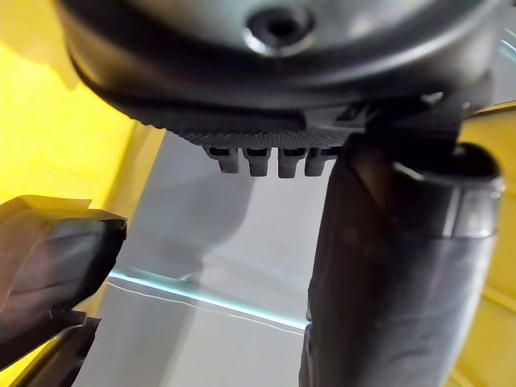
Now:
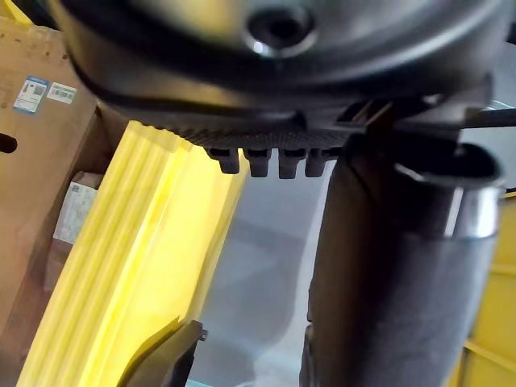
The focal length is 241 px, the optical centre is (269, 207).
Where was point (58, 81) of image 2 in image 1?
out of view
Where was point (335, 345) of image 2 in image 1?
on the gripper
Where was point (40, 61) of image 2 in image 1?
out of view
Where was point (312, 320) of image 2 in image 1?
on the gripper
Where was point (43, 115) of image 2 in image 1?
out of view
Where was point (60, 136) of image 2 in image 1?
out of view
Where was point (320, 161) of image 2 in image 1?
on the gripper
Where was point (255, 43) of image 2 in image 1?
moved
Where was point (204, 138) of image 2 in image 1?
on the gripper
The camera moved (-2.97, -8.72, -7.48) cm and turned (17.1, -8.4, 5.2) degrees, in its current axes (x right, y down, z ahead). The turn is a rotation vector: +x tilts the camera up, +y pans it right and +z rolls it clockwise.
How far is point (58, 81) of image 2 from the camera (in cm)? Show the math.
In image 1: out of view, so can't triangulate
Estimated depth ≈ 36.9 cm
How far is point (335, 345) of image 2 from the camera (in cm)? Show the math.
In image 1: it moves with the camera, so can't triangulate
Estimated depth ≈ 6.1 cm
